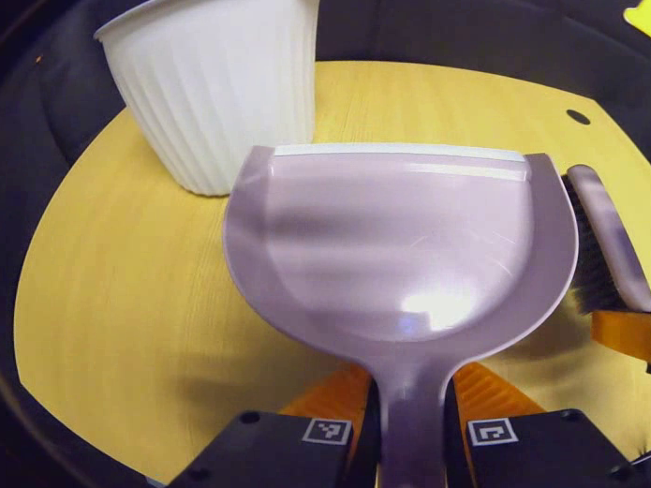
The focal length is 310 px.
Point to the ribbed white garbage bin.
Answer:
(218, 85)

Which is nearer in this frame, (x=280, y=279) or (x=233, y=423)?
(x=233, y=423)

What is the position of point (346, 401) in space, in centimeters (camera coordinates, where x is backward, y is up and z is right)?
(-9.7, -6.5, 0.4)

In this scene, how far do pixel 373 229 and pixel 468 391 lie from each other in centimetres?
10.4

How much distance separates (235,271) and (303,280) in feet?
0.12

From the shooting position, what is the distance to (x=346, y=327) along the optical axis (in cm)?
14.4

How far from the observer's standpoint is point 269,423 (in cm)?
7.8

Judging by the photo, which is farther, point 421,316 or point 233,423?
point 421,316

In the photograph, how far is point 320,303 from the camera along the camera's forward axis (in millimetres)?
151

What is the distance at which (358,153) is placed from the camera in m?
0.16

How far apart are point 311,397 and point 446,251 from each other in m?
0.11

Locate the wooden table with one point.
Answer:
[120,299]

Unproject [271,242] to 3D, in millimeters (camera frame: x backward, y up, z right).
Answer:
(-167, 1, -31)

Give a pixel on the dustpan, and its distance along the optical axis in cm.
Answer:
(396,244), 15.5 cm

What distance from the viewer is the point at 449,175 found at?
0.16 metres

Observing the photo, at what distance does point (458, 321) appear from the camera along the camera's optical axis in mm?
133

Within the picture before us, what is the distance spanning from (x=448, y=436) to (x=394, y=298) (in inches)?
3.23

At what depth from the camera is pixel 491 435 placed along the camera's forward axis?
58 mm

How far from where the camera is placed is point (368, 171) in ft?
0.55
